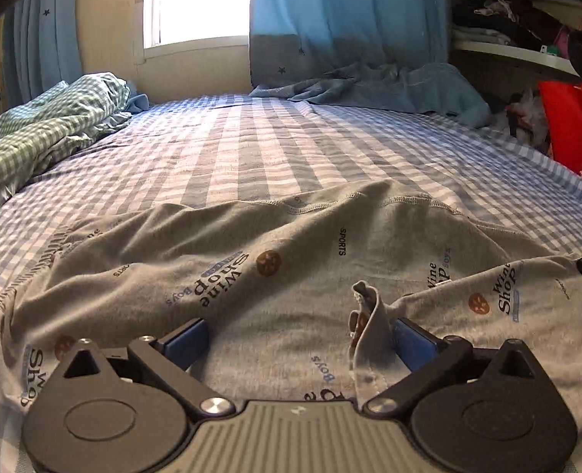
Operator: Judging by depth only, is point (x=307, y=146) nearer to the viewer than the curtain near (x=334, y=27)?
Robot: yes
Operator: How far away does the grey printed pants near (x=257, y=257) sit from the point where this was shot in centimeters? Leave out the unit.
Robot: 16.9
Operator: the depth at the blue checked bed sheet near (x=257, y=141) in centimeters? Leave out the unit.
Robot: 45.8
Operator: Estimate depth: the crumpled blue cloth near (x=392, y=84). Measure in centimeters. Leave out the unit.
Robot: 101.9
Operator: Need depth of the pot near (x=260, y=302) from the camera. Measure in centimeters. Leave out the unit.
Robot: pot not found
